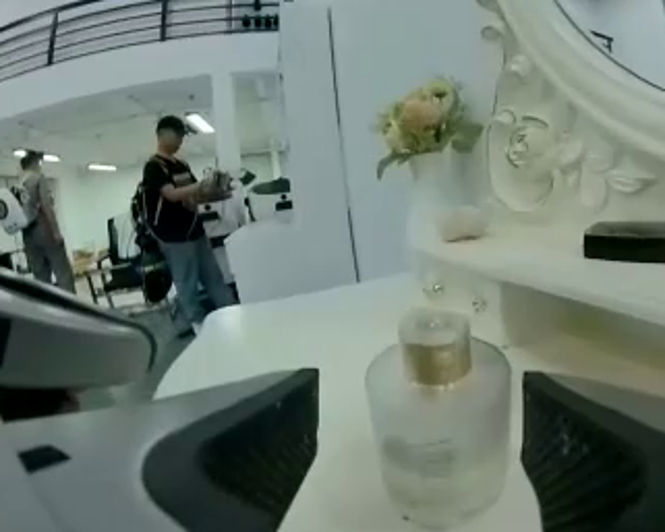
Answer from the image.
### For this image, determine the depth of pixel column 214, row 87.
3029 millimetres

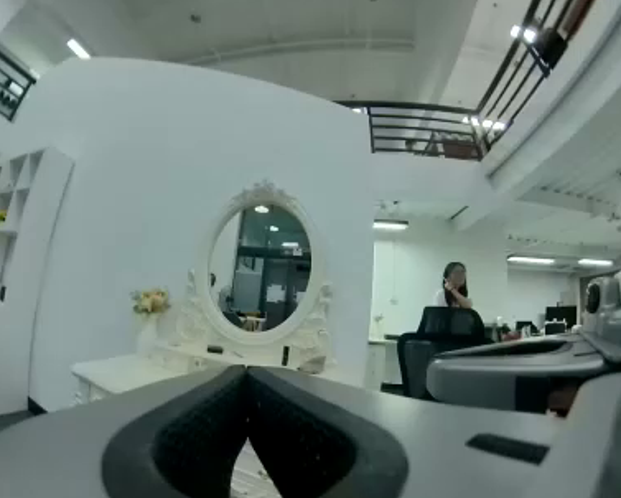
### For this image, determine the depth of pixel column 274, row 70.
4577 millimetres

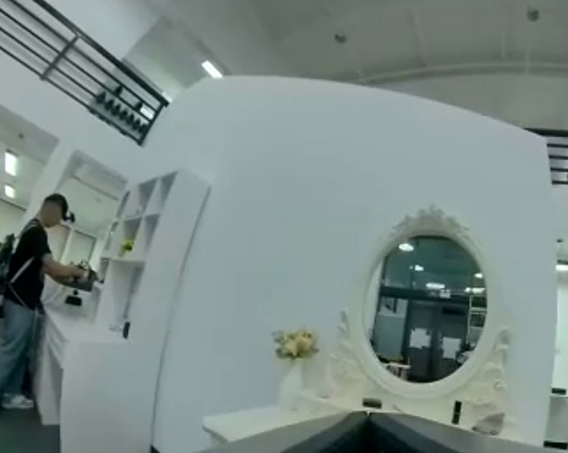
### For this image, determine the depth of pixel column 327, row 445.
69 millimetres

